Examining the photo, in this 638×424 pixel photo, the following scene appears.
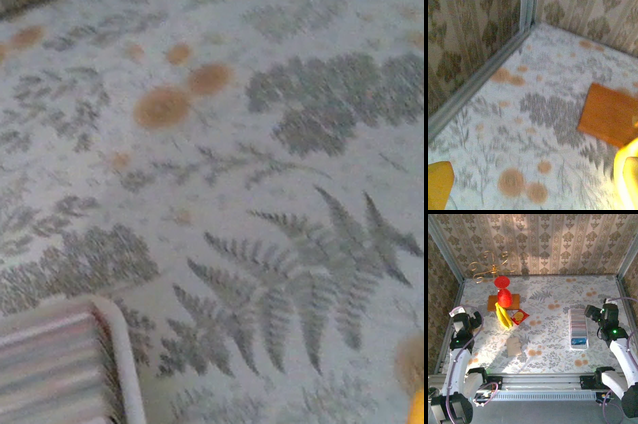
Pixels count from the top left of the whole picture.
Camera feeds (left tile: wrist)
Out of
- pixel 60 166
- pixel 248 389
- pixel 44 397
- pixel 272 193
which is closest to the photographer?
pixel 44 397

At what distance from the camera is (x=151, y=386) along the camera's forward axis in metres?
0.279

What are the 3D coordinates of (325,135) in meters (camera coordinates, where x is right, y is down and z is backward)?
(0.071, -0.049, -0.353)

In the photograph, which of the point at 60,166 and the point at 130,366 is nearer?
the point at 130,366

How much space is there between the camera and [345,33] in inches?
15.70

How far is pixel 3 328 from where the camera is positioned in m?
0.244

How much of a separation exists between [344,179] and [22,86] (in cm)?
26.0

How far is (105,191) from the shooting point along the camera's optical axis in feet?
1.150

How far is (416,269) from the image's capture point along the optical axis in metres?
0.299

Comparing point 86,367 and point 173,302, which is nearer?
point 86,367

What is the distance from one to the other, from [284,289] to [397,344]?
0.061m

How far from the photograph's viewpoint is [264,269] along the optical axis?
308 millimetres

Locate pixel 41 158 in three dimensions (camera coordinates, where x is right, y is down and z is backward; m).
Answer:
(-0.123, -0.039, -0.372)

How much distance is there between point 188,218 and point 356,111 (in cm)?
13.1

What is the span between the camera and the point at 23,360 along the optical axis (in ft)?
0.770

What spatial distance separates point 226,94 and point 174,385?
205mm

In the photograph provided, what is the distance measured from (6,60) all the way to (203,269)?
0.265m

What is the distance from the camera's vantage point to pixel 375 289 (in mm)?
295

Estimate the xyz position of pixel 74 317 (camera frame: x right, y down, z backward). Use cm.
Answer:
(-6.5, 5.0, -24.3)

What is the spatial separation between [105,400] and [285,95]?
0.241m

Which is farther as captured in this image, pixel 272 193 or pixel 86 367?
pixel 272 193

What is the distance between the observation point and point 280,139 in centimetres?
35.5

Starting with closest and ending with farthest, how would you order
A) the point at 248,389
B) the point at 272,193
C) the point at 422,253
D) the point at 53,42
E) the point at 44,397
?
1. the point at 44,397
2. the point at 248,389
3. the point at 422,253
4. the point at 272,193
5. the point at 53,42
